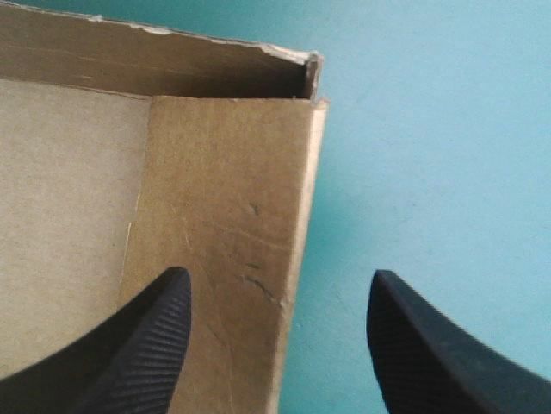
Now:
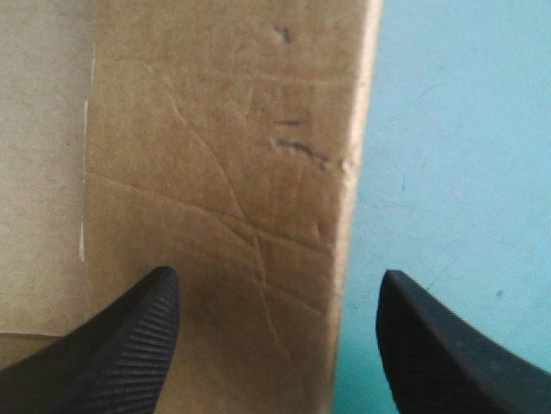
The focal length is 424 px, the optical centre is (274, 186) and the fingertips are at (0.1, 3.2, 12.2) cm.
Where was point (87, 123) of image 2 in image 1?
[128, 238]
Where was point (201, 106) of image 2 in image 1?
[203, 242]
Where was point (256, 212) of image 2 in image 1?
[230, 324]
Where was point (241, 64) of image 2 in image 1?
[229, 220]
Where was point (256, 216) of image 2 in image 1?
[230, 326]
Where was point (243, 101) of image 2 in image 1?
[228, 245]
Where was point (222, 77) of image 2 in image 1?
[218, 226]
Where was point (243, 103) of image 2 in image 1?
[228, 246]
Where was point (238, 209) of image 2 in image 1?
[219, 319]
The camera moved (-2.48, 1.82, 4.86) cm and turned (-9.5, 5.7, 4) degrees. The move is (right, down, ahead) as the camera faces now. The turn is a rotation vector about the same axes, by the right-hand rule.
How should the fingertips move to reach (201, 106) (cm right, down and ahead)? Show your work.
Same point in image 1: (203, 242)
Lens distortion: small
Without the rotation = (203, 242) rotated by (9.5, -5.7, -4) degrees = (161, 178)
Disparity in y = 178 − 106 = 72 px
Pixels from centre = 178 − 186 = -8 px
Depth = (focal length × move down − pixels from centre × move ahead) / disparity = (424 × 1.82 − (-8) × 4.86) / 72 = (771.68 − (-38.88)) / 72 = 810.56 / 72 = 11.3 cm
Right of the camera = (x − centre x) × depth / focal length = (201 − 274) × 11.3 / 424 = -1.9 cm
Down from the camera = (y − centre y) × depth / focal length = (106 − 186) × 11.3 / 424 = -2.1 cm
From the fingertips = (right, down, depth) − fingertips = (-1.9, -2.1, 11.3) − (0.1, 3.2, 12.2) = (-2.0, -5.3, -0.9) cm
Would the fingertips close on that exact spot? no
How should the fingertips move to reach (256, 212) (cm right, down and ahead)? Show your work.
Same point in image 1: (230, 324)
Lens distortion: small
Without the rotation = (230, 324) rotated by (9.5, -5.7, -4) degrees = (196, 255)
Disparity in x = 196 − 256 = -60 px
Pixels from centre = 196 − 274 = -78 px
Depth = (focal length × move right − pixels from centre × move ahead) / disparity = (424 × (-2.48) − (-78) × 4.86) / (-60) = (-1051.52 − (-379.08)) / (-60) = -672.44 / (-60) = 11.2 cm
Right of the camera = (x − centre x) × depth / focal length = (256 − 274) × 11.2 / 424 = -0.5 cm
Down from the camera = (y − centre y) × depth / focal length = (212 − 186) × 11.2 / 424 = 0.7 cm
From the fingertips = (right, down, depth) − fingertips = (-0.5, 0.7, 11.2) − (0.1, 3.2, 12.2) = (-0.6, -2.5, -1.0) cm
Would the fingertips close on that exact spot? no
